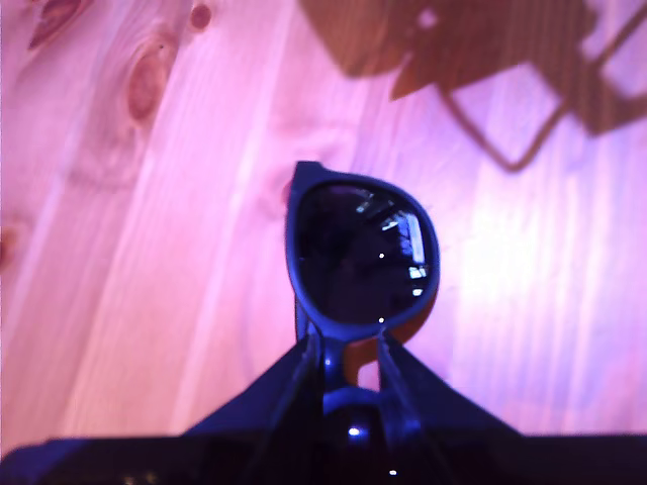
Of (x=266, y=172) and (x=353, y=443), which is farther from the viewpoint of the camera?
(x=266, y=172)

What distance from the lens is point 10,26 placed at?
9.71 inches

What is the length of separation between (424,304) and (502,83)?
0.293ft

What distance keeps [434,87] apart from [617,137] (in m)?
0.064

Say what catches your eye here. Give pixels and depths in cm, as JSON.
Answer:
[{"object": "sunglasses", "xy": [364, 258], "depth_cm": 13.5}]

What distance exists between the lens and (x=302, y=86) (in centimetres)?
18.8

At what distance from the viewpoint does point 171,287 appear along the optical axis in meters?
0.181

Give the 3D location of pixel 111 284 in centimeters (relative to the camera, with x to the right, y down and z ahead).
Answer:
(-9.0, 1.5, 18.9)

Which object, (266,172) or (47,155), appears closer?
(266,172)

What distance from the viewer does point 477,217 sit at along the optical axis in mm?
156

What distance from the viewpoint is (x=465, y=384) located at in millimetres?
144

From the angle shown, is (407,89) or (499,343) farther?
(407,89)

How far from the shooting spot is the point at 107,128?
20.9cm

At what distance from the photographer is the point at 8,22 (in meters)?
0.248

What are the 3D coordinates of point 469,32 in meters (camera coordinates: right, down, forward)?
(0.053, -0.081, 0.174)

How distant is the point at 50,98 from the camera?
22.4cm

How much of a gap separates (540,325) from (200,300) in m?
0.120

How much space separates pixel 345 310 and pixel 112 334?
10.7cm
